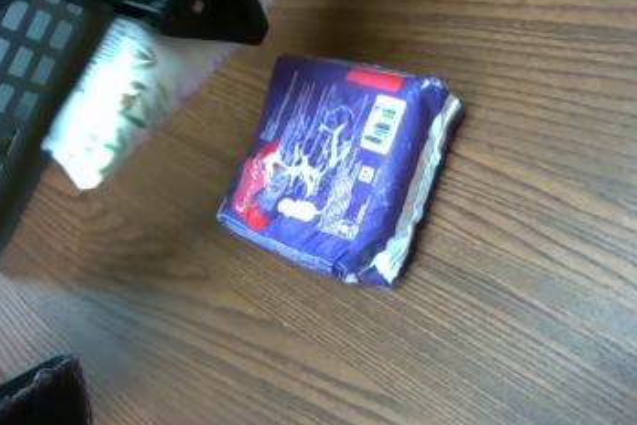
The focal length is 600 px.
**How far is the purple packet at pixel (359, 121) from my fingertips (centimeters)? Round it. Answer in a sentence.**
The purple packet at pixel (359, 121) lies roughly 27cm from the fingertips.

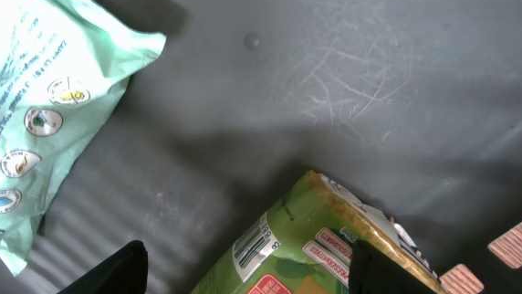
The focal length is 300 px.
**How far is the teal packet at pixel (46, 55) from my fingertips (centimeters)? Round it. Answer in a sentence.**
The teal packet at pixel (46, 55) lies roughly 9cm from the fingertips.

